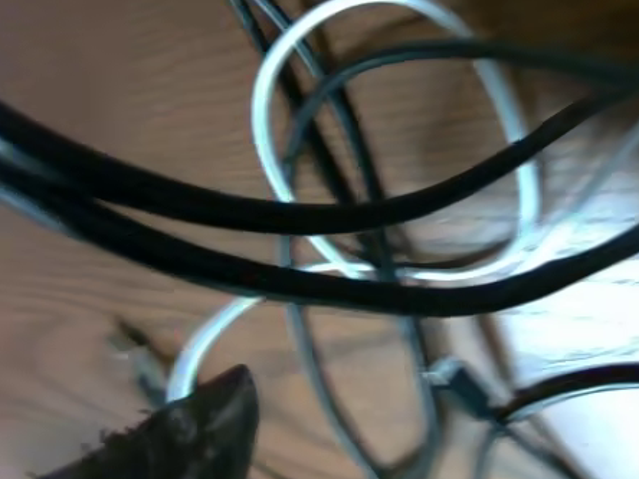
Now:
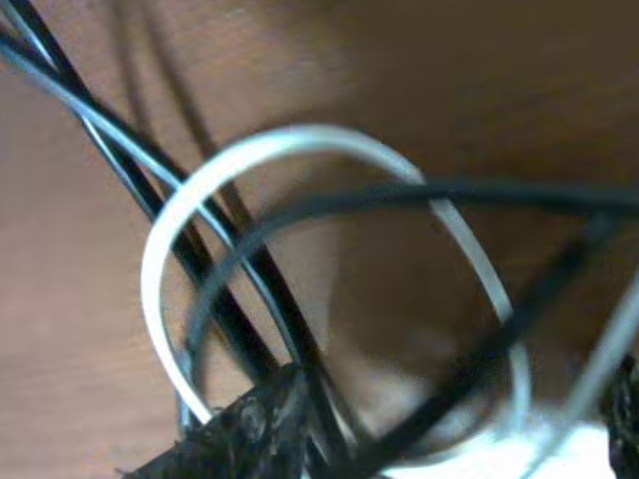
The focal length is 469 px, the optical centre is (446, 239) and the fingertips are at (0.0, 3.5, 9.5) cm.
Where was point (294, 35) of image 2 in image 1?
out of view
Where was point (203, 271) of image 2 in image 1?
[298, 102]
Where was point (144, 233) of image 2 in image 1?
[255, 66]
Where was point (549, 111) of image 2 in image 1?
out of view
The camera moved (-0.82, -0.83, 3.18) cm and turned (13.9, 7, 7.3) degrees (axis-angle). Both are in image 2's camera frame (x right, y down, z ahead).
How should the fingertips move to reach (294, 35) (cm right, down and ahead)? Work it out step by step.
In image 1: out of view, so can't triangulate
Depth by eye: about 9.9 cm
Right of the camera = (x - centre x) * depth / focal length = (294 - 446) * 9.9 / 469 = -3.2 cm
Down from the camera = (y - centre y) * depth / focal length = (35 - 239) * 9.9 / 469 = -4.3 cm
Offset = (right, down, depth) - fingertips = (-3.2, -4.3, 9.9) - (0.0, 3.5, 9.5) = (-3.2, -7.8, 0.4) cm
Between the fingers? no
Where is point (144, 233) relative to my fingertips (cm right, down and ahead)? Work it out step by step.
In image 1: (255, 66)
Lens distortion: small
Without the rotation = (255, 66) rotated by (-13.9, -7, -7.3) degrees = (183, 209)
Parallax in x = 183 - 144 = 39 px
Pixels from centre = 183 - 446 = -263 px
Depth = (focal length * move right - pixels from centre * move ahead) / parallax = (469 * (-0.82) - (-263) * 3.18) / 39 = (-384.58 - (-836.34)) / 39 = 451.76 / 39 = 11.6 cm
Right of the camera = (x - centre x) * depth / focal length = (144 - 446) * 11.6 / 469 = -7.5 cm
Down from the camera = (y - centre y) * depth / focal length = (233 - 239) * 11.6 / 469 = -0.1 cm
Offset = (right, down, depth) - fingertips = (-7.5, -0.1, 11.6) - (0.0, 3.5, 9.5) = (-7.5, -3.6, 2.1) cm
Between the fingers? no
